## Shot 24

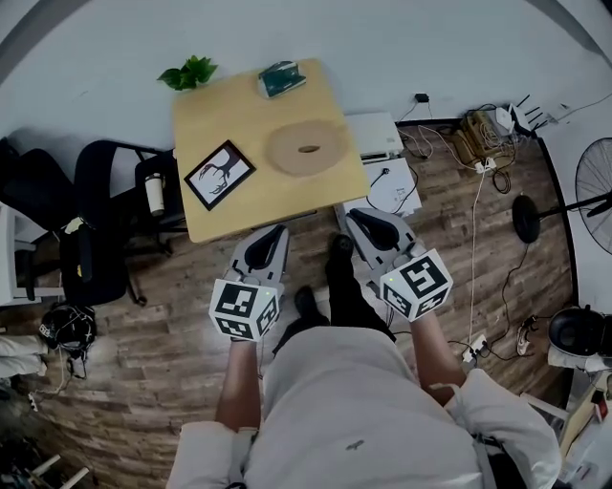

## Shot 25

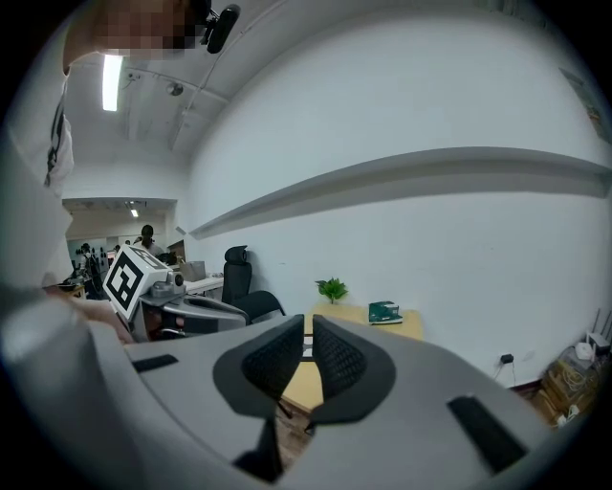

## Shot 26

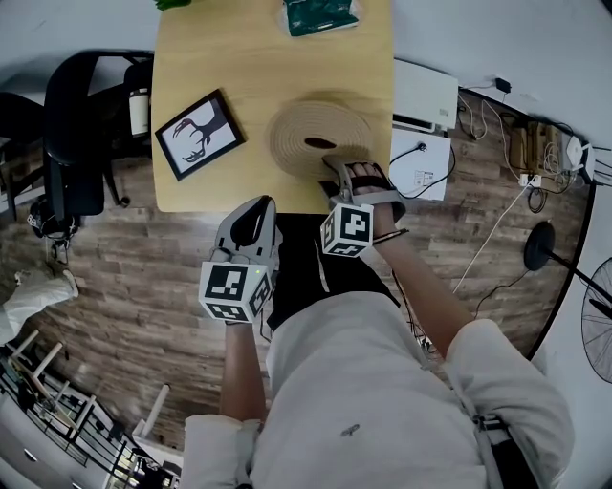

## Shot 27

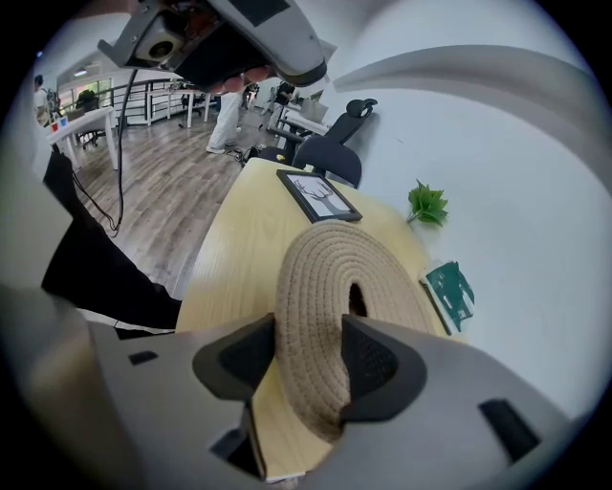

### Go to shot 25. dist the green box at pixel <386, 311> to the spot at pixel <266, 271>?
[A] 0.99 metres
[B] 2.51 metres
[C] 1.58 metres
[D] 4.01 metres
[A] 0.99 metres

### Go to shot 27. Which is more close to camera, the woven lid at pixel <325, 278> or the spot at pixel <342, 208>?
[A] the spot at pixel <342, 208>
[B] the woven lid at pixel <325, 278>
[B] the woven lid at pixel <325, 278>

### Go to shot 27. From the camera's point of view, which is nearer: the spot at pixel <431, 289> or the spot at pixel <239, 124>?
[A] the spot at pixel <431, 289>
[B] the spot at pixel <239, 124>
[A] the spot at pixel <431, 289>

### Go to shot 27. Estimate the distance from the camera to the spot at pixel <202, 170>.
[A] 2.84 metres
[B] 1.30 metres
[B] 1.30 metres

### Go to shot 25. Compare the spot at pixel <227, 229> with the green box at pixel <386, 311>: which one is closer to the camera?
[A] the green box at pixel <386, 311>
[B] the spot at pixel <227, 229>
[A] the green box at pixel <386, 311>

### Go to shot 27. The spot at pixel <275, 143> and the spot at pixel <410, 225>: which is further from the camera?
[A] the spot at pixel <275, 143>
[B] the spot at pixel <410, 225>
[A] the spot at pixel <275, 143>

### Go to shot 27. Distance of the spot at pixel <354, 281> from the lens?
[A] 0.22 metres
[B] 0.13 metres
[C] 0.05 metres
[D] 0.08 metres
[B] 0.13 metres

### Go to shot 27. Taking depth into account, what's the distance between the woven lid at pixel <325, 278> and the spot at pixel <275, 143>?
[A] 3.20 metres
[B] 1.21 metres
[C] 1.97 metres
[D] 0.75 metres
[A] 3.20 metres

